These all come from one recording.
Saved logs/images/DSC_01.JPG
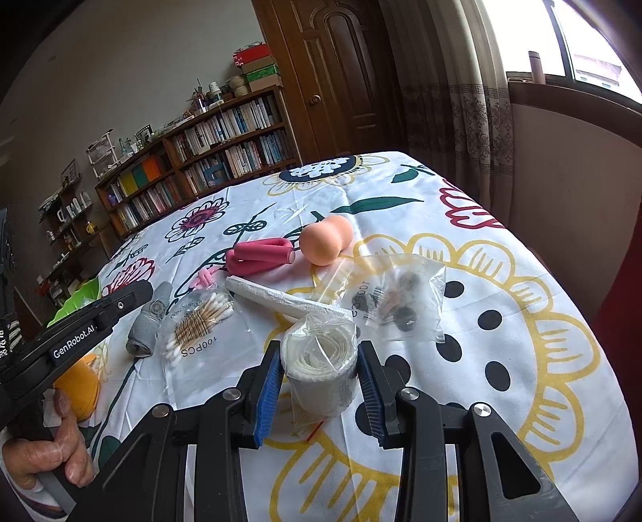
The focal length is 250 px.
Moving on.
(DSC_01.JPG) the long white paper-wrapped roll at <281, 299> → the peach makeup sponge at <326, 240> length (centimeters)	6.2
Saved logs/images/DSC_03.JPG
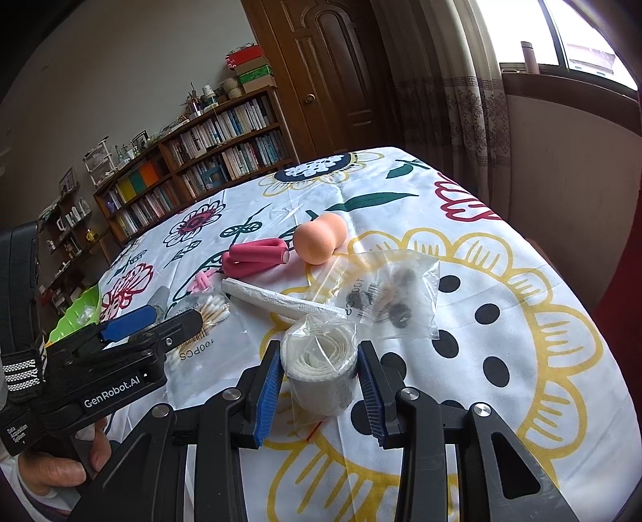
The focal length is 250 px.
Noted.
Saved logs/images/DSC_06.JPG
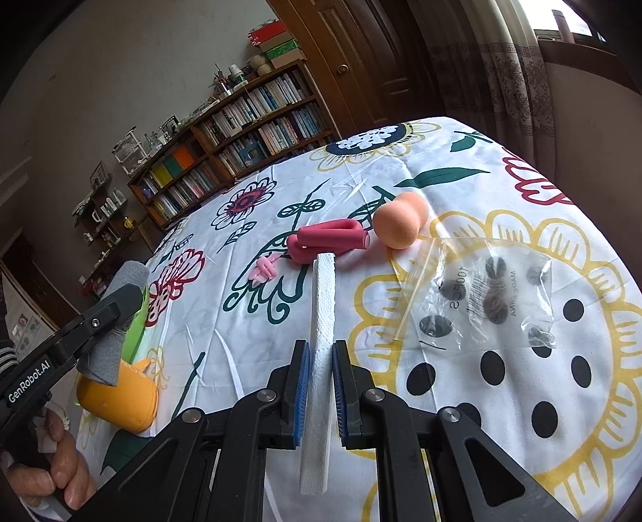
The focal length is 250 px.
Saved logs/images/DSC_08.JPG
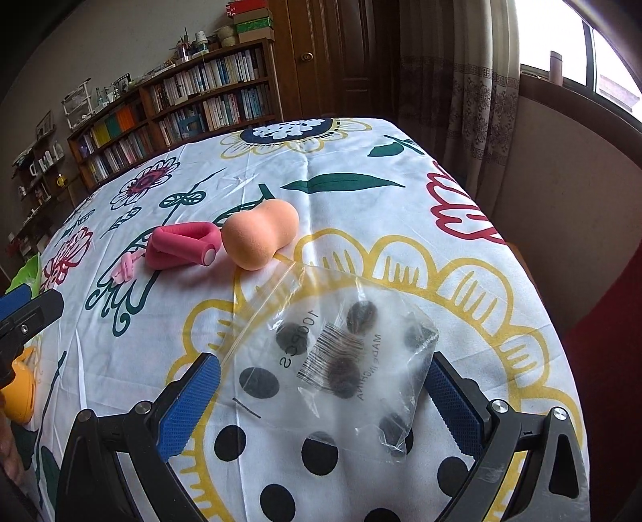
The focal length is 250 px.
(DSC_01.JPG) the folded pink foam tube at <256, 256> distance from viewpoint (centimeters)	22.7
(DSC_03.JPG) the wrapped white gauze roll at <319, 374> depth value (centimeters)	9.7
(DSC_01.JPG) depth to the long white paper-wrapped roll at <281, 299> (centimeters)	18.2
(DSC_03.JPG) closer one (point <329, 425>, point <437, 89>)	point <329, 425>
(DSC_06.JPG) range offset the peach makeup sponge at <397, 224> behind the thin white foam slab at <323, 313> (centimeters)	4.6
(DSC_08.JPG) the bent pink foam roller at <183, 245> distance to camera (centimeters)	14.7
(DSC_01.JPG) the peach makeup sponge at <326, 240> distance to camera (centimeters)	20.4
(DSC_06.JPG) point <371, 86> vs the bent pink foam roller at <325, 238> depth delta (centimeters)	103.6
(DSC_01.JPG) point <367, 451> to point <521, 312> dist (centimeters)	13.7
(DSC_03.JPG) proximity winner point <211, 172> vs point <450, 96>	point <450, 96>
